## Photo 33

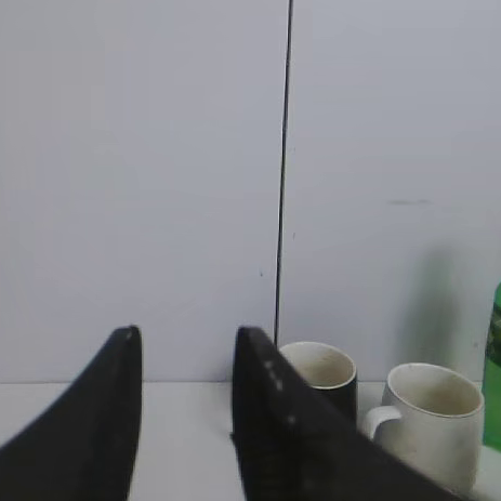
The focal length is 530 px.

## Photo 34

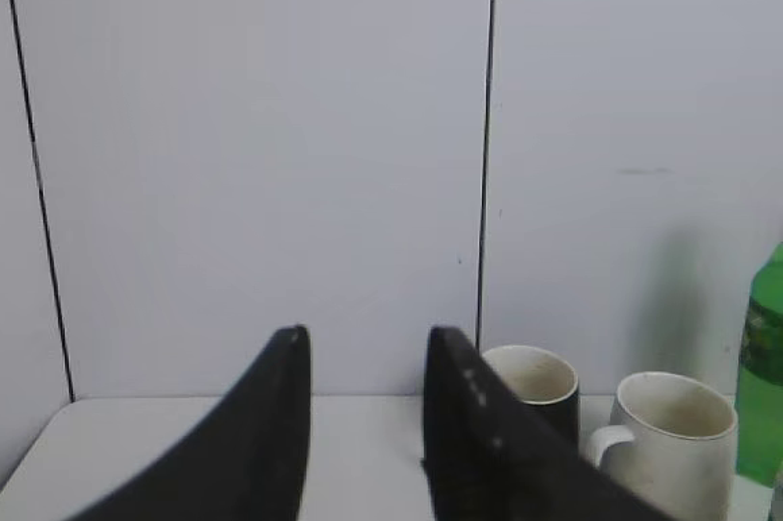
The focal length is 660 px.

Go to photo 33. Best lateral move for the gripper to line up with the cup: right.
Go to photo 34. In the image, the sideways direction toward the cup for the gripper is right.
